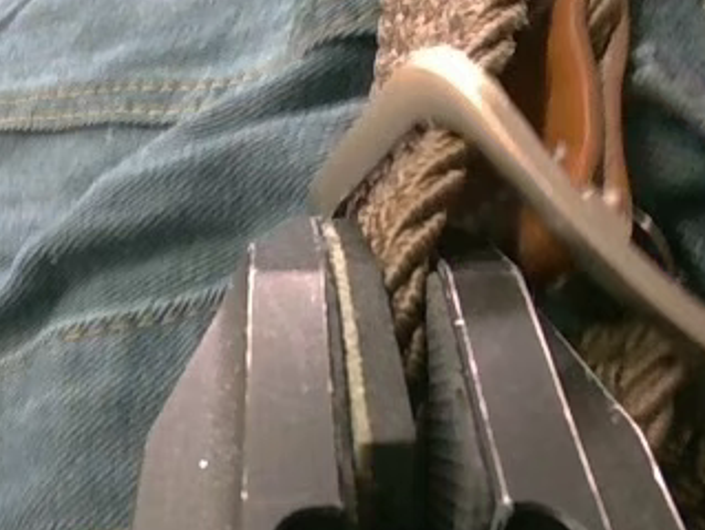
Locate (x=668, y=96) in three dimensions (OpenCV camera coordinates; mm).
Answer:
(38, -21, 105)

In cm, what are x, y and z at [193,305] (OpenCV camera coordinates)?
(-2.8, 0.7, 15.1)

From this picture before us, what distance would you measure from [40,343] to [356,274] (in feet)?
0.343

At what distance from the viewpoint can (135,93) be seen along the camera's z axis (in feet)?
0.643

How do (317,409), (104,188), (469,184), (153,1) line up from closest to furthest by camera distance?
1. (317,409)
2. (469,184)
3. (104,188)
4. (153,1)

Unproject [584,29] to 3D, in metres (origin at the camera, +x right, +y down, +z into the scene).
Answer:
(0.025, -0.025, 0.093)

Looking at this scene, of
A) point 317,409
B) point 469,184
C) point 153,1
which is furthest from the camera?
point 153,1

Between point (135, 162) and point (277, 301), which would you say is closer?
point (277, 301)

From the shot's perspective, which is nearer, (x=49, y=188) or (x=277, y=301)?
(x=277, y=301)

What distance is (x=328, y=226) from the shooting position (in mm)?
86

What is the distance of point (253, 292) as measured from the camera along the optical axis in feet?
0.237

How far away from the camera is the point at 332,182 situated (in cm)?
10.1

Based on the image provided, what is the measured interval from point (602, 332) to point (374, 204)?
0.084ft

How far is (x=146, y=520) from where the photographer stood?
5.8 cm

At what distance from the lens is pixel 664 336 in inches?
3.13

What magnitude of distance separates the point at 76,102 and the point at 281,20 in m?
0.056

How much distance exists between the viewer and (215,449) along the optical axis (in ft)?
0.202

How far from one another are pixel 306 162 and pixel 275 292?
0.282 ft

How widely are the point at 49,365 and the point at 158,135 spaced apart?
56 mm

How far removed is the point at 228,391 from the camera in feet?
0.214

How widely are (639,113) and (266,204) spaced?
0.232ft

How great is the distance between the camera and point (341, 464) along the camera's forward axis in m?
0.061

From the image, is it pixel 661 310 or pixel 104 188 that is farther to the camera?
pixel 104 188
